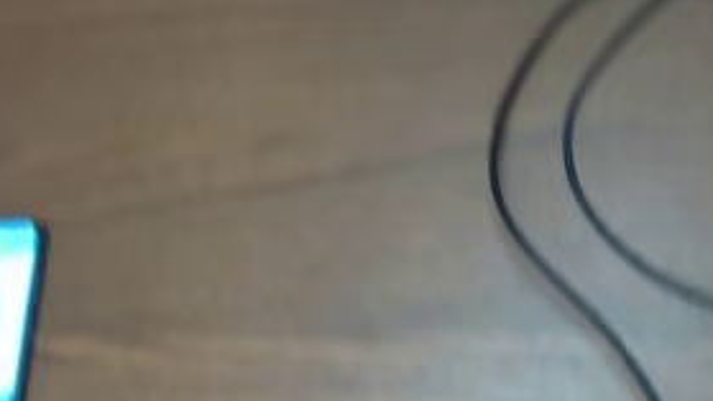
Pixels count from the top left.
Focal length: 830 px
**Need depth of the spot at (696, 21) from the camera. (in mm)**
Around 455 mm.

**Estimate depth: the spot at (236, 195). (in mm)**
Around 491 mm.

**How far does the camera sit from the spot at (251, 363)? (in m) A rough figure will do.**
Around 0.45 m.

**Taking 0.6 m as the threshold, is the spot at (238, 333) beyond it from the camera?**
No.

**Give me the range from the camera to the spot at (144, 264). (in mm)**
Around 491 mm.

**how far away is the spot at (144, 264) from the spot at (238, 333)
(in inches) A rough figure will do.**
Around 3 in.

